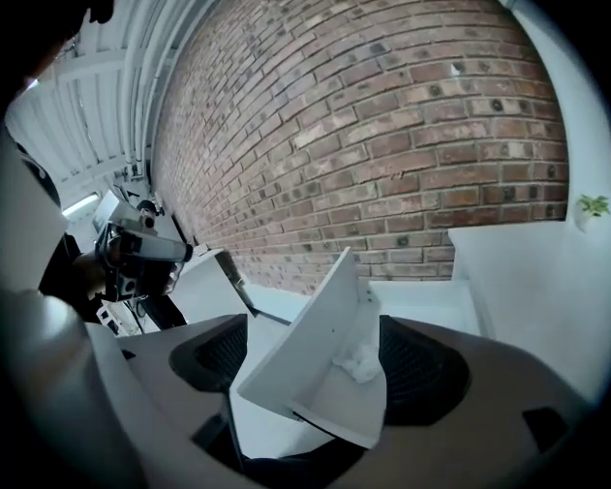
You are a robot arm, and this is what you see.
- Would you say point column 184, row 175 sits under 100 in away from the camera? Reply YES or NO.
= YES
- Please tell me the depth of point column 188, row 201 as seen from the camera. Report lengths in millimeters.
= 1239
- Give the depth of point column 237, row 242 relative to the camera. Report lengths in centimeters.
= 100.4
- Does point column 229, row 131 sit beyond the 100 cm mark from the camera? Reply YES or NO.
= NO
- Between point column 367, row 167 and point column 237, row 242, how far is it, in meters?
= 0.939
